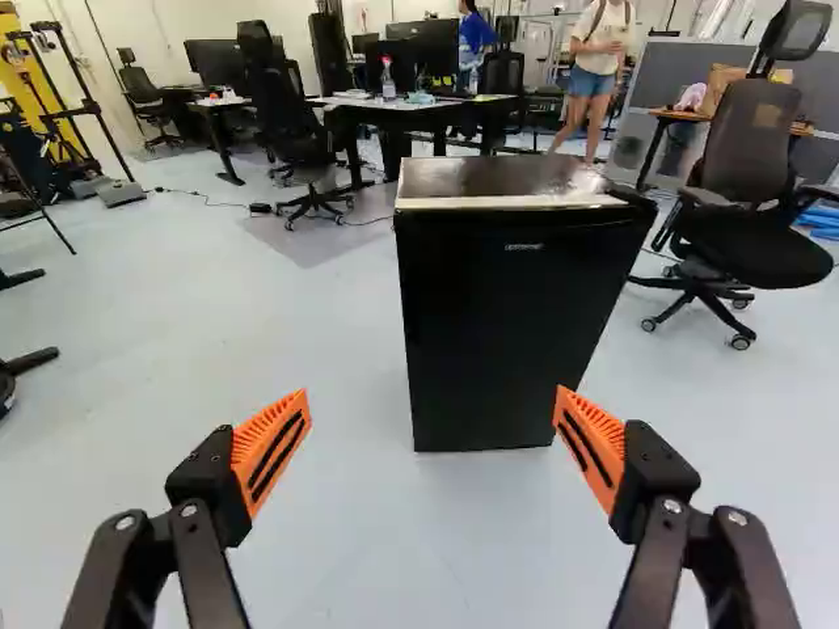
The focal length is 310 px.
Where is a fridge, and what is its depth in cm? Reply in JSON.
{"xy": [517, 321], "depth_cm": 68.4}
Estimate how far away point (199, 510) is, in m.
0.102
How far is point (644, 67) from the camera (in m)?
2.461
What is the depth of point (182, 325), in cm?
149.0
